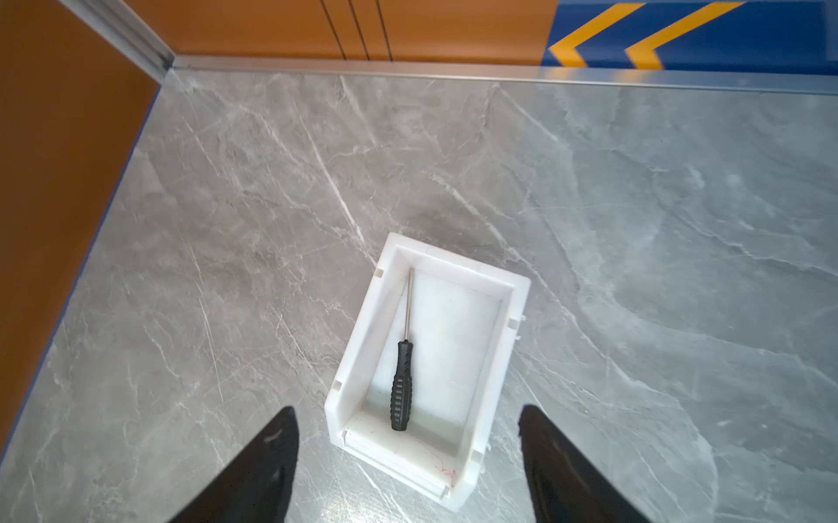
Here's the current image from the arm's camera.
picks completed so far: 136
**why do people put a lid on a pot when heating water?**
It keeps the heat in so the water boils faster.

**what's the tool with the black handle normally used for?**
Turning screws

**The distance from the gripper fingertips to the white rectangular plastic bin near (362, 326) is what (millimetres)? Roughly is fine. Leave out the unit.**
151

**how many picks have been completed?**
136 picks have been completed so far.

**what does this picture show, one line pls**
A gripper's view of a small screwdriver lying in a white bin on a grey marbled surface.

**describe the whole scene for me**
A white rectangular bin sits on a grey marble-look surface with a small black-handled screwdriver inside it. Two dark gripper fingers reach in from the bottom edge. Orange panels border the top and left, with a blue section carrying yellow chevrons at the top right.

